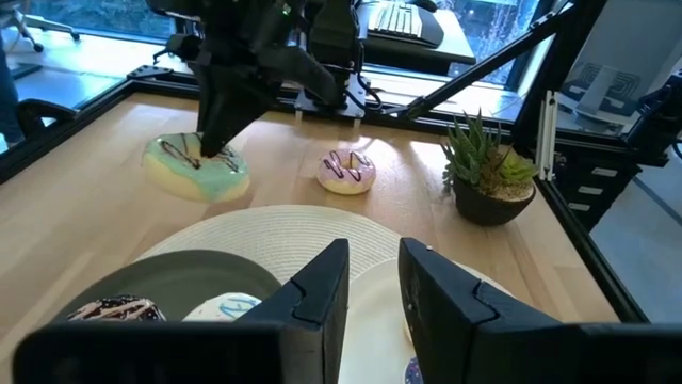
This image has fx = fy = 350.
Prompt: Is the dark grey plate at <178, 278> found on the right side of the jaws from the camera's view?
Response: no

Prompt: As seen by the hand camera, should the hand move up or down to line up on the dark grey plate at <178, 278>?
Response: down

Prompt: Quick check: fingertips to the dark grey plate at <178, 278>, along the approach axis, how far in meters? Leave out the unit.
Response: 0.182

